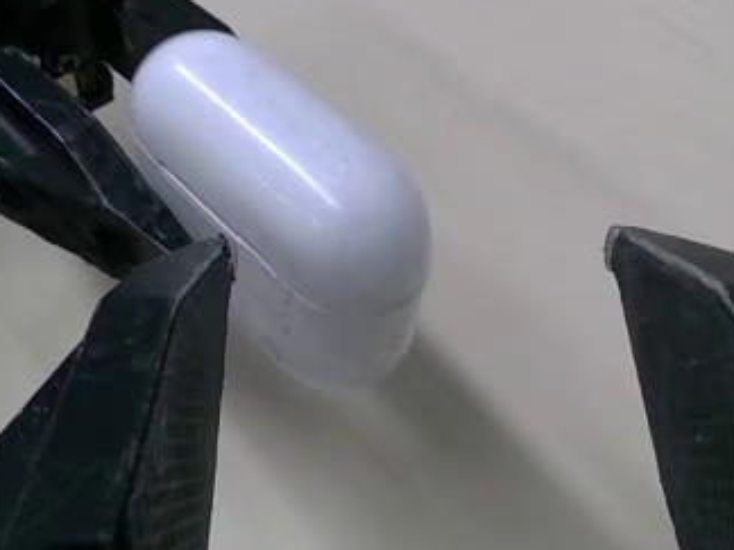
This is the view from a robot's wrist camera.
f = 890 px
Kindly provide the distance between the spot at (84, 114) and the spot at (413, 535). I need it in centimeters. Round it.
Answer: Around 12 cm.
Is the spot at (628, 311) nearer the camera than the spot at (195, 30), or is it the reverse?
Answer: Closer: the spot at (628, 311)
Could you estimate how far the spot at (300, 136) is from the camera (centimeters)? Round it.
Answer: It's 12 cm away.
